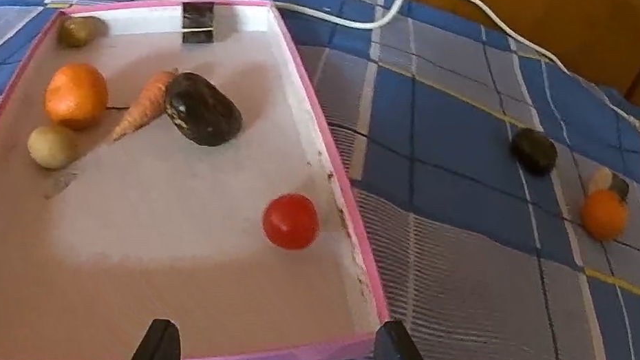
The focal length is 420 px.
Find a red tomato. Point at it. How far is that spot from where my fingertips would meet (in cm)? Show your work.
Where the fingertips would meet: at (274, 326), depth: about 13.1 cm
Red tomato: at (290, 221), depth: about 18.8 cm
Ahead = object depth - fingertip depth = 18.8 - 13.1 = 5.7 cm
Right of the fingertips: about 0.7 cm
Down from the fingertips: about -3.3 cm
Distance = sqrt(ahead^2 + right^2 + down^2) = sqrt(5.7^2 + 0.7^2 + (-3.3)^2) = 6.6 cm
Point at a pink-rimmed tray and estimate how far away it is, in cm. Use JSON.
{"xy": [350, 219], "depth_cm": 18.8}
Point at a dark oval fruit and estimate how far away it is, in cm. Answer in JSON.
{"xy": [202, 109], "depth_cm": 21.8}
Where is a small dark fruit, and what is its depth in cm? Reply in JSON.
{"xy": [533, 150], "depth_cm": 28.1}
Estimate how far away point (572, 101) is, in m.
0.38
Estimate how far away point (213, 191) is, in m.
0.22
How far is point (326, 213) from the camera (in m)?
0.21
